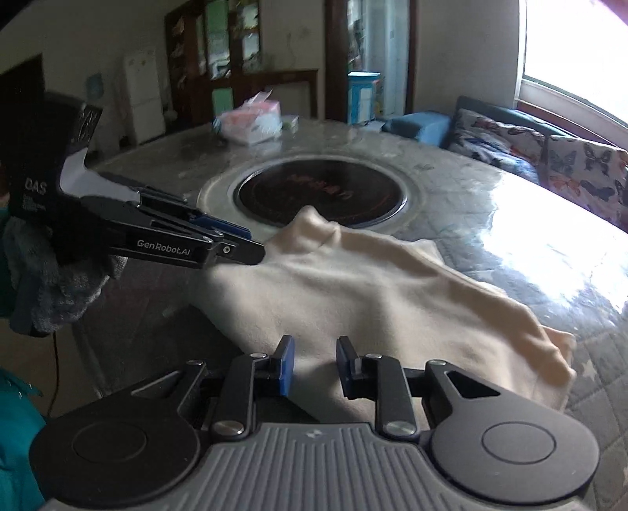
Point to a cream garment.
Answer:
(373, 291)

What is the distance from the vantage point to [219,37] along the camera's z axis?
3.402 metres

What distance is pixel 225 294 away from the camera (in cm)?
19.5

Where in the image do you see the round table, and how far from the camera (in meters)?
[471,204], 0.352 meters

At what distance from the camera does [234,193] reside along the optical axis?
39.2 centimetres

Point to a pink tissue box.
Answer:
(251, 122)

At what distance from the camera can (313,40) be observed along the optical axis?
2099 millimetres

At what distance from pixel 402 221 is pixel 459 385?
26.7cm

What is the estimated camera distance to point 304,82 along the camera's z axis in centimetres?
236.2

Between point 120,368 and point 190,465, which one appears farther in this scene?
point 120,368

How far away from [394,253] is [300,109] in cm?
285.6

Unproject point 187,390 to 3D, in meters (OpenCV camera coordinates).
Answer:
(-0.034, 0.032, 0.069)

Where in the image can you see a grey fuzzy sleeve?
(59,291)

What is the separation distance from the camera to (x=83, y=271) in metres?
0.142

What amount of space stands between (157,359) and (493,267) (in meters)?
0.308

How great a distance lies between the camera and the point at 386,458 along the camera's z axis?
0.048 meters

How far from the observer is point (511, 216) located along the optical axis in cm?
33.6

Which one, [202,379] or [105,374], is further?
[105,374]

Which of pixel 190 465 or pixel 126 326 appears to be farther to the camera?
pixel 126 326

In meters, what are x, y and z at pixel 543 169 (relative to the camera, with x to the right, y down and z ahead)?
(1.444, -0.649, 1.321)

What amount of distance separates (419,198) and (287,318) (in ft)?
0.886

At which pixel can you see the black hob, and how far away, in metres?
[322, 193], 0.385 metres
